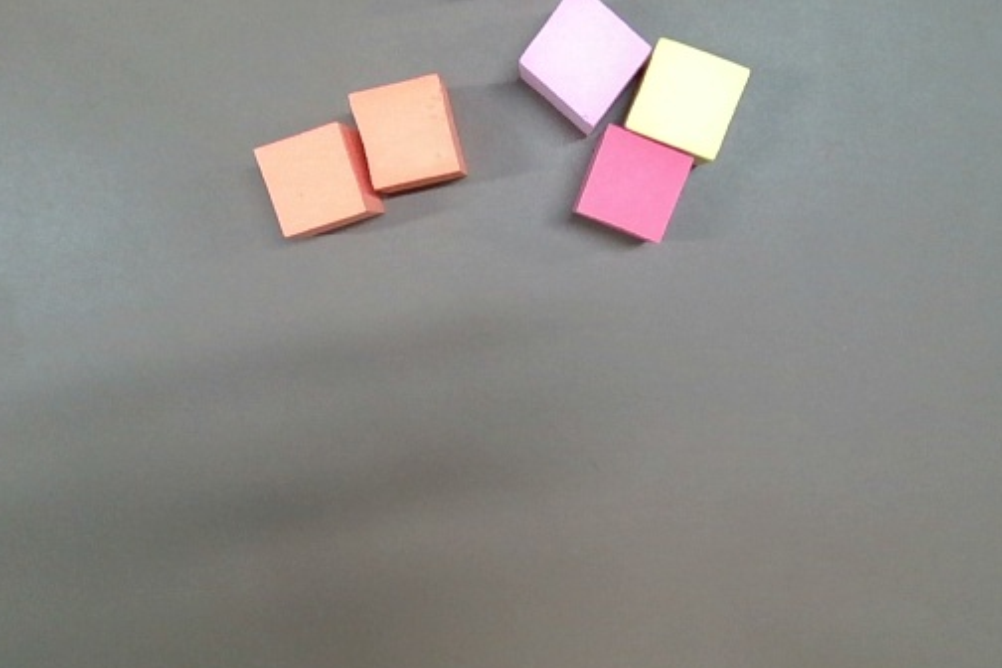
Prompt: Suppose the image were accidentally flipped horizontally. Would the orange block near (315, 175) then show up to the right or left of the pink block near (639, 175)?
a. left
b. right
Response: b

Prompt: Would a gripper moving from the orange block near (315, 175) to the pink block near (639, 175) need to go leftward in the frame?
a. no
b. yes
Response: a

